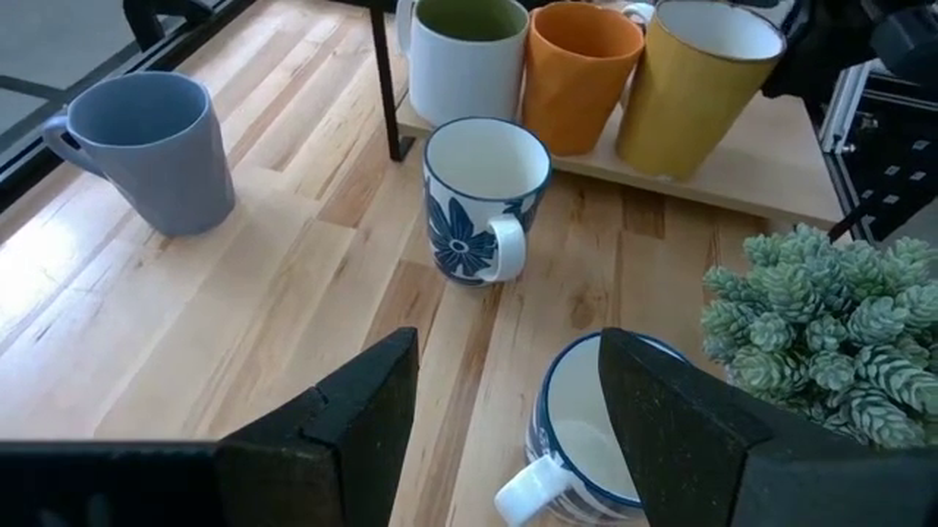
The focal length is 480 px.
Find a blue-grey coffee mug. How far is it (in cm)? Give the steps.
Pixel: (141, 122)
Endpoints: (119, 190), (200, 84)
Apparent size = √((200 − 119)² + (190 − 84)²) = 133 px
Actual size ≈ 9.6 cm
Distance = focal length × actual size / apparent size = 480 × 9.6 / 133 = 34.6 cm
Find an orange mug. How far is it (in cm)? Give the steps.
Pixel: (584, 38)
Endpoints: (526, 70), (624, 89)
Apparent size = √((624 − 526)² + (89 − 70)²) = 100 px
Actual size ≈ 7.7 cm
Distance = focal length × actual size / apparent size = 480 × 7.7 / 100 = 37.0 cm
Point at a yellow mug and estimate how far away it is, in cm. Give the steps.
Pixel: (727, 34)
Endpoints: (643, 56), (735, 117)
Apparent size = √((735 − 643)² + (117 − 56)²) = 110 px
Actual size ≈ 8.2 cm
Distance = focal length × actual size / apparent size = 480 × 8.2 / 110 = 35.8 cm
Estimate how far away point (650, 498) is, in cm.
8.4
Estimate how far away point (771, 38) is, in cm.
33.2
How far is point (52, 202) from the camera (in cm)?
39.2
